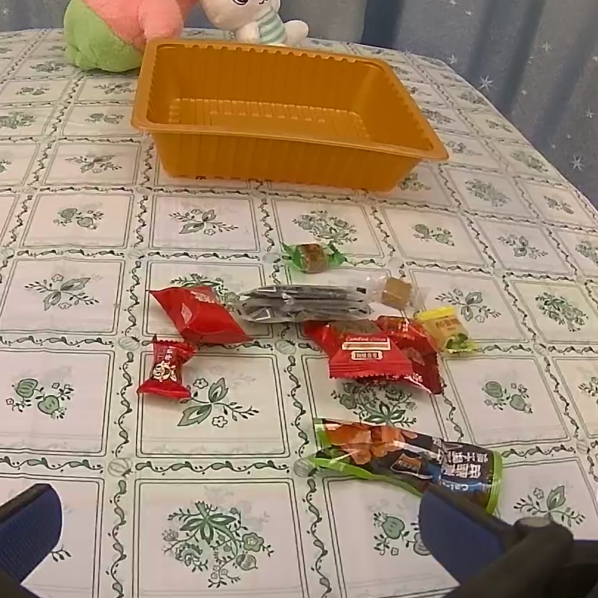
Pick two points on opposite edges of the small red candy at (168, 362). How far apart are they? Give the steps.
Actual span: about 3.4 cm
Opposite edges: (163, 397), (172, 340)
Span in the image = sqrt((172 - 163)^2 + (397 - 340)^2) = 58 px
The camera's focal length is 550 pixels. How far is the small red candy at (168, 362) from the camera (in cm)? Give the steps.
Depth = focal length * actual span / span in the image = 550 * 3.4 / 58 = 32.2 cm
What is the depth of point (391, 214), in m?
0.473
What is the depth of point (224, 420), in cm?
31.6
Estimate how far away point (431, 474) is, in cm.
28.8
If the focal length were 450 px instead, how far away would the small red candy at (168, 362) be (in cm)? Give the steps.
Depth = focal length * actual span / span in the image = 450 * 3.4 / 58 = 26.4 cm
